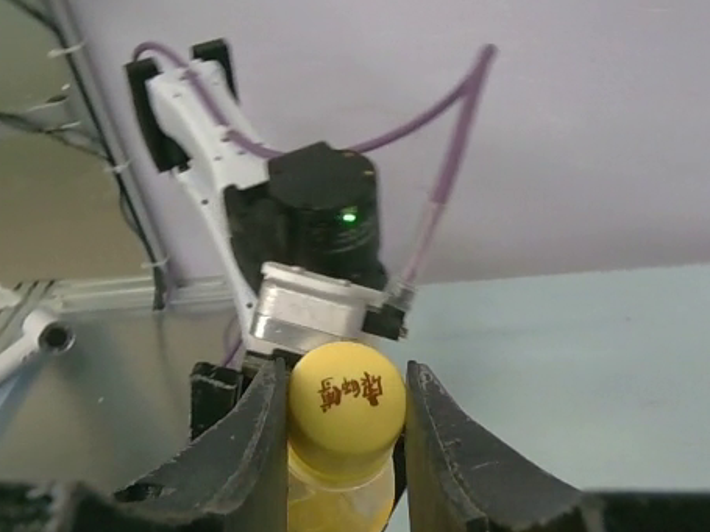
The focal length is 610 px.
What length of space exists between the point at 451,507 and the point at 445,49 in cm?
75.6

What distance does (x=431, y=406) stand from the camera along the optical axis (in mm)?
107

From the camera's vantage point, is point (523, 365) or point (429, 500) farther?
point (523, 365)

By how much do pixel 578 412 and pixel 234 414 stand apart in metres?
0.64

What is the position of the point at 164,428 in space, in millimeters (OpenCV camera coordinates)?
(-232, 198, 734)

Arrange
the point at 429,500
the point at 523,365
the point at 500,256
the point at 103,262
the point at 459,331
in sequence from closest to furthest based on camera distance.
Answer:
the point at 429,500 < the point at 523,365 < the point at 459,331 < the point at 500,256 < the point at 103,262

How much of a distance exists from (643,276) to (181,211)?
66.4 cm

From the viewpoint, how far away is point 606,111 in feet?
2.58

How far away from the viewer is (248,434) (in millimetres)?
95

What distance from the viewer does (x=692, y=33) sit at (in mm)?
727

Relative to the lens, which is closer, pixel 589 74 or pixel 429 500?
pixel 429 500

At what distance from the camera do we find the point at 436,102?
793 millimetres

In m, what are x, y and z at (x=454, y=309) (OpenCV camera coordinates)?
(0.138, 0.061, 0.842)

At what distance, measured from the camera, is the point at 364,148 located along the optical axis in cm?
82.4

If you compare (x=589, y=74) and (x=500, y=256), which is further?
(x=500, y=256)

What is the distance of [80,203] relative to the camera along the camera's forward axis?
976 mm

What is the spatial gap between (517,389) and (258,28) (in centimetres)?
53.0

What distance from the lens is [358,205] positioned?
0.31 meters

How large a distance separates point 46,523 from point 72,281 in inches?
43.15

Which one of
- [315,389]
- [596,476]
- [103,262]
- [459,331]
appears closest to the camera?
[315,389]

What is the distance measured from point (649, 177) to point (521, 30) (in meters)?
0.28

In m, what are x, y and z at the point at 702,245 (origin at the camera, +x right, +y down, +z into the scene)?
(0.514, -0.030, 0.894)

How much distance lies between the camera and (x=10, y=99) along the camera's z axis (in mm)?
790
